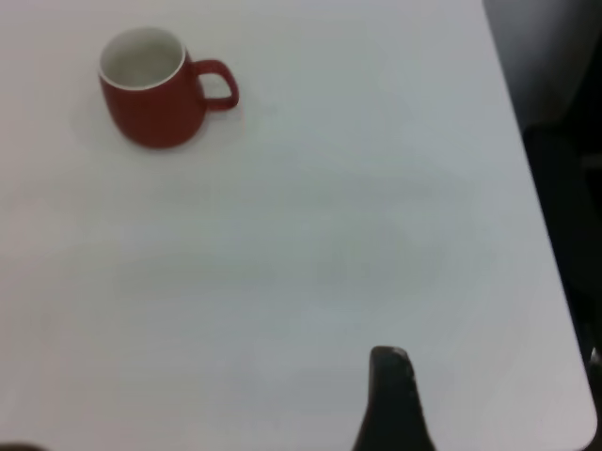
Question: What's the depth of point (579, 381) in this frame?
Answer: about 462 millimeters

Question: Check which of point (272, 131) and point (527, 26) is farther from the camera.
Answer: point (527, 26)

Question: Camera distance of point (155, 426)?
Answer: about 451 millimeters

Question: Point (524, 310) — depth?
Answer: about 491 millimeters

